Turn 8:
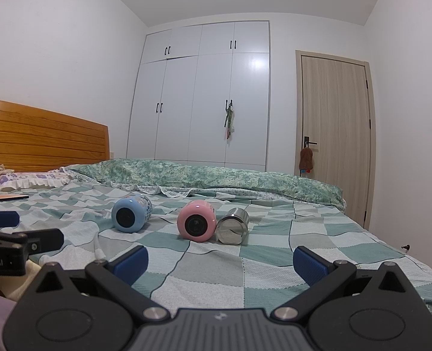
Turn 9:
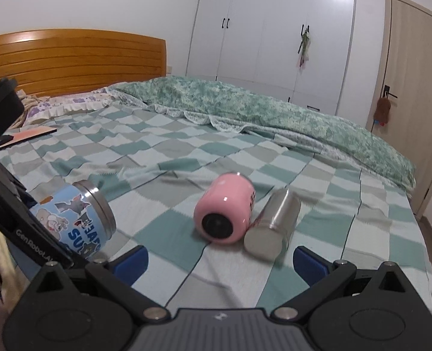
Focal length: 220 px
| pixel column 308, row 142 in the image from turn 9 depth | 832 millimetres |
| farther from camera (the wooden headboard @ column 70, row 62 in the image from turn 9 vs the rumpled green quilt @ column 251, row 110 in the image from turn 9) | The wooden headboard |
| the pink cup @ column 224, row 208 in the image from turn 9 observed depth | 297 millimetres |
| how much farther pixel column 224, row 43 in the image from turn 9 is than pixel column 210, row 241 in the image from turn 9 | 1793 millimetres |
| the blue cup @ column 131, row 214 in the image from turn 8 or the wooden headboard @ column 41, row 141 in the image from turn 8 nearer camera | The blue cup |
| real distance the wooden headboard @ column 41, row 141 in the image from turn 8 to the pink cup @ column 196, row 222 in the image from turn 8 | 1684 millimetres |
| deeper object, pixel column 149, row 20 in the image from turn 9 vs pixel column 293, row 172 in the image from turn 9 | Pixel column 149, row 20 in the image from turn 9 |
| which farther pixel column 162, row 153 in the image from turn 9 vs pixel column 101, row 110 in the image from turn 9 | Pixel column 101, row 110 in the image from turn 9 |
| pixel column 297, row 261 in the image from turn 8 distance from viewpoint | 120 millimetres |
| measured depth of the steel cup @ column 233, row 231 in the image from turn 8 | 433 millimetres |
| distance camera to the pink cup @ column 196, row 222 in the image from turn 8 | 435 millimetres |
